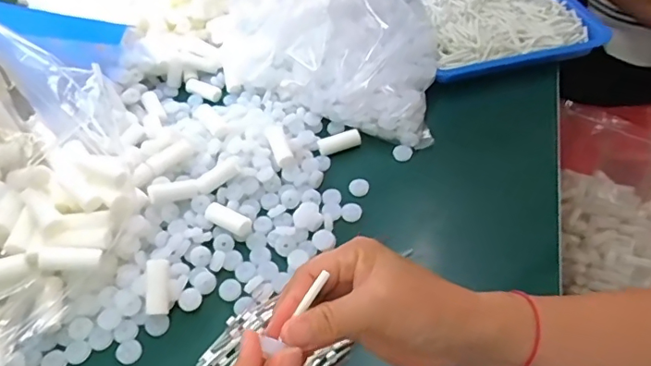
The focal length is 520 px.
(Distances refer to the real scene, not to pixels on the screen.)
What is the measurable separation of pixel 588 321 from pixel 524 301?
0.053 metres

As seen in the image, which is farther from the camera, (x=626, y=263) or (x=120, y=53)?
(x=626, y=263)

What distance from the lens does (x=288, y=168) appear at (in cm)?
58.0

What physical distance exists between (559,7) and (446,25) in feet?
0.575

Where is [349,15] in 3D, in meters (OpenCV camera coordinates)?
(0.030, -0.216, 0.669)

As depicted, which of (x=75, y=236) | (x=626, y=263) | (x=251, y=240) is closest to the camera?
(x=75, y=236)

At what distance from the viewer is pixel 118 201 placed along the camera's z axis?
501 millimetres

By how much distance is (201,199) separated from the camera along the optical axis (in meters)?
0.565

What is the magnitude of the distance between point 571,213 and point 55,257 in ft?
2.895

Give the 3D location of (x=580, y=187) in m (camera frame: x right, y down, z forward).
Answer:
(0.516, 0.008, 1.052)

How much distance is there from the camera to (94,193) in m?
0.497

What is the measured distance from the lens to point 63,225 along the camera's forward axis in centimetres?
47.7

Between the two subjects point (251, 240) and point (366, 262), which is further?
point (251, 240)

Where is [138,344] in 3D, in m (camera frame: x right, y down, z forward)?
(-0.168, 0.145, 0.466)

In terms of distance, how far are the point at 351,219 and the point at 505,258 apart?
16.6cm

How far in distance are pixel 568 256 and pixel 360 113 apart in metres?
0.582

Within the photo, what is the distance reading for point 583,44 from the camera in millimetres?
685

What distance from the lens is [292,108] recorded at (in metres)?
0.659

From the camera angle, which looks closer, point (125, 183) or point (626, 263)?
point (125, 183)

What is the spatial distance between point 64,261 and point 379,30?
0.450 m

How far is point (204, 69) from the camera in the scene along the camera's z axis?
0.752m

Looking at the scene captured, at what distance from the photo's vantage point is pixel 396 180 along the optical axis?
58.3 centimetres

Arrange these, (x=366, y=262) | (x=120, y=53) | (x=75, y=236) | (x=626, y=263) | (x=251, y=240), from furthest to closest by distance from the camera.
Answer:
(x=626, y=263) > (x=120, y=53) > (x=251, y=240) > (x=75, y=236) > (x=366, y=262)
